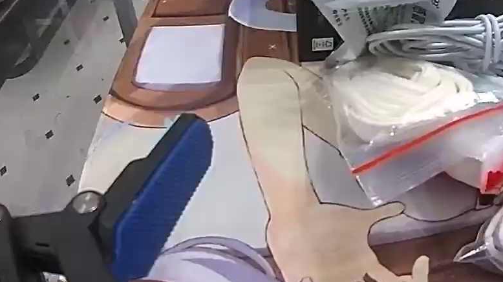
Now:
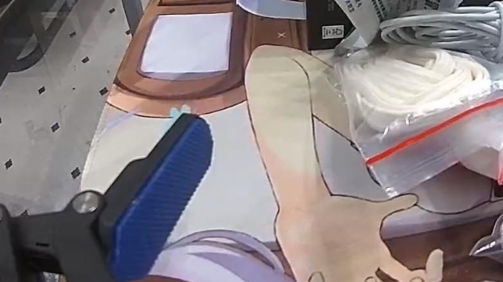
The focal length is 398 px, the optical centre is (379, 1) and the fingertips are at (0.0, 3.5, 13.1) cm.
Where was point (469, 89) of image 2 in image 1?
[452, 101]
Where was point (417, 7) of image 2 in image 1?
[404, 21]
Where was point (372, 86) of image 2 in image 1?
[360, 97]
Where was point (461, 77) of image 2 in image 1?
[445, 89]
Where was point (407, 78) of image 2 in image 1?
[393, 90]
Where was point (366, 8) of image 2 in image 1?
[354, 22]
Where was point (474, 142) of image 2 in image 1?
[458, 153]
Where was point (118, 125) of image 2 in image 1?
[113, 135]
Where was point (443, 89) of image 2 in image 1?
[427, 101]
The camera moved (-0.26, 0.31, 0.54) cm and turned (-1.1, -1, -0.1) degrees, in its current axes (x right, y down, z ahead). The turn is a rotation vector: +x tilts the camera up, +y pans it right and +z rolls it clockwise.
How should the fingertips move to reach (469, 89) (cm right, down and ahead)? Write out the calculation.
Match in image 1: (452, 101)
Lens distortion: small
Without the rotation = (452, 101) rotated by (1.1, 1, 0.1) degrees = (459, 93)
Disparity in x = 459 − 469 = -10 px
Pixels from centre = 459 − 379 = 80 px
Depth = (focal length × move right − pixels from centre × move ahead) ÷ disparity = (398 × (-0.26) − 80 × 0.54) ÷ (-10) = (-103.48 − 43.2) ÷ (-10) = -146.68 ÷ (-10) = 14.7 cm
Right of the camera = (x − centre x) × depth ÷ focal length = (469 − 379) × 14.7 ÷ 398 = 3.3 cm
Down from the camera = (y − centre y) × depth ÷ focal length = (89 − 1) × 14.7 ÷ 398 = 3.3 cm
From the fingertips = (right, down, depth) − fingertips = (3.3, 3.3, 14.7) − (0.0, 3.5, 13.1) = (3.3, -0.2, 1.6) cm
If I closed now, would that point be between the fingertips? maybe
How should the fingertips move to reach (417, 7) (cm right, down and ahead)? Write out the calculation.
Match in image 1: (404, 21)
Lens distortion: small
Without the rotation = (404, 21) rotated by (1.1, 1, 0.1) degrees = (411, 13)
Disparity in x = 411 − 417 = -6 px, too small to triangulate
Estimated depth ≈ 18.4 cm
Right of the camera = (x − centre x) × depth ÷ focal length = (417 − 379) × 18.4 ÷ 398 = 1.8 cm
Down from the camera = (y − centre y) × depth ÷ focal length = (7 − 1) × 18.4 ÷ 398 = 0.3 cm
From the fingertips = (right, down, depth) − fingertips = (1.8, 0.3, 18.4) − (0.0, 3.5, 13.1) = (1.8, -3.2, 5.3) cm
If I closed now, would that point be between the fingertips? no
